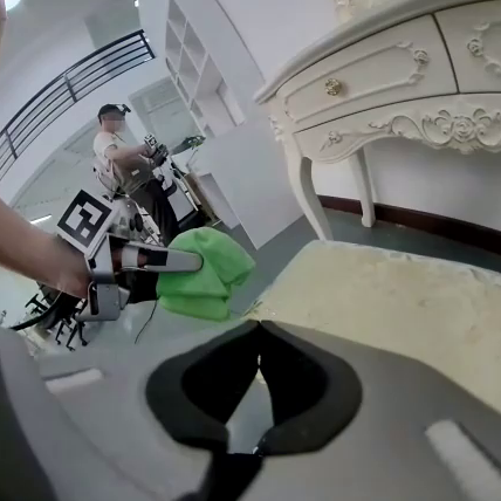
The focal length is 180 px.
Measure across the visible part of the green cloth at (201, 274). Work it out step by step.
Actual size ≈ 13.5 cm
Endpoints: (182, 314), (223, 233)
Size in the image = √((223 − 182)² + (314 − 233)²) = 91 px
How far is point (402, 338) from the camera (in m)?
0.132
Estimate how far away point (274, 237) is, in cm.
128.9
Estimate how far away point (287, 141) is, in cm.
50.9
